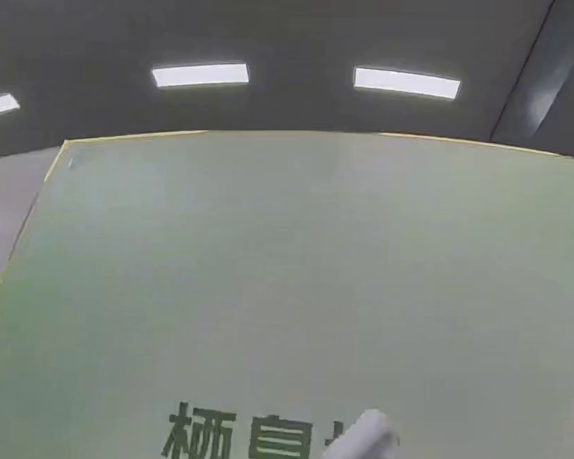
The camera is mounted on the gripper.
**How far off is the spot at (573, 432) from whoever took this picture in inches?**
Estimated at 15.0 inches.

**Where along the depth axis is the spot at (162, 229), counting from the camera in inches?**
25.1 inches or so.

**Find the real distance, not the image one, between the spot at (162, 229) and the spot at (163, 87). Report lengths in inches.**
169.4 inches or so.

